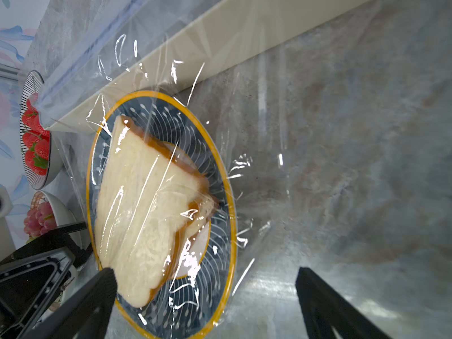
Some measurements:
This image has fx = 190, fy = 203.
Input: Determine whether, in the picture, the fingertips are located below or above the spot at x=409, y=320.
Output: The fingertips appear above the spot at x=409, y=320 in the picture.
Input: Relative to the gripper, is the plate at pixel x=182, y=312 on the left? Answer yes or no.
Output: Yes.
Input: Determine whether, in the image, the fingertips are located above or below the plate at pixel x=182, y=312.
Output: The fingertips appear above the plate at pixel x=182, y=312 in the image.
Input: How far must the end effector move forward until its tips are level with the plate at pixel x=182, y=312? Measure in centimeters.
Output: 3.1cm along the approach axis.
